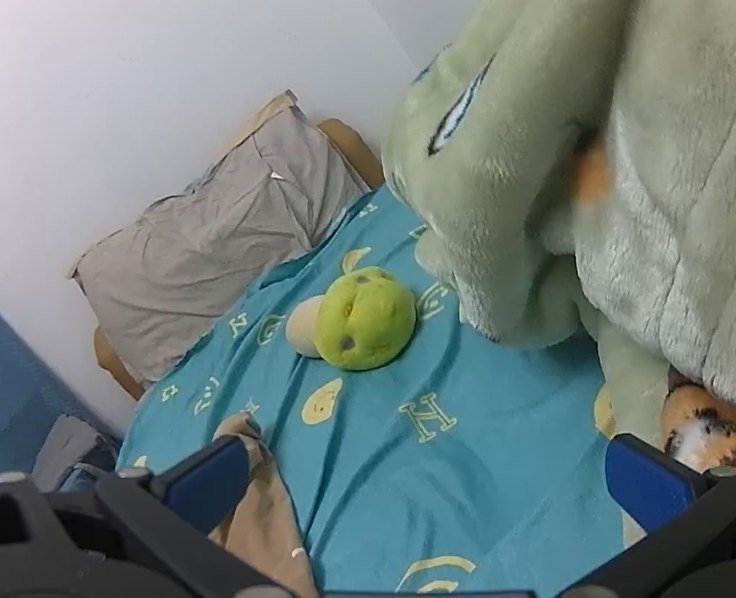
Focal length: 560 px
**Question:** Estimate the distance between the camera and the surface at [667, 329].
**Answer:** 7.7 inches

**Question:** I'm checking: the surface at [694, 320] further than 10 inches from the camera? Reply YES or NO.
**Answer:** NO

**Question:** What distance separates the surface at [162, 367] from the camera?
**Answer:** 47.0 inches

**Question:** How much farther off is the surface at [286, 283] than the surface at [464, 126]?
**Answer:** 32.4 inches

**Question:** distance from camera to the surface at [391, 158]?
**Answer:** 18.2 inches

